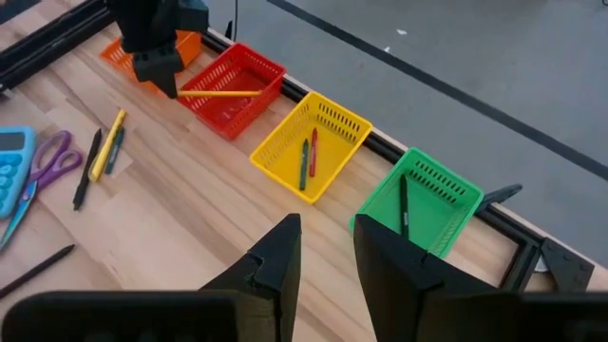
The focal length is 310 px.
Prompt: Tell me how far it is between the green bin at x=417, y=205 and pixel x=206, y=253. Answer in cm. Roughly is fine.
Response: ~31 cm

Prompt: The green bin at x=417, y=205 and pixel x=431, y=15: how much farther off is the second one? Answer in cm. Roughly is fine.
Response: ~136 cm

Prompt: what depth is pixel x=206, y=253 at
Answer in cm. Roughly is fine.
Response: ~43 cm

Prompt: how about pixel x=278, y=198, is it farther than 63 cm from the camera
(yes/no)
Response: No

Prompt: Quick one: depth of pixel x=527, y=31? Answer in cm. Roughly is fine.
Response: ~174 cm

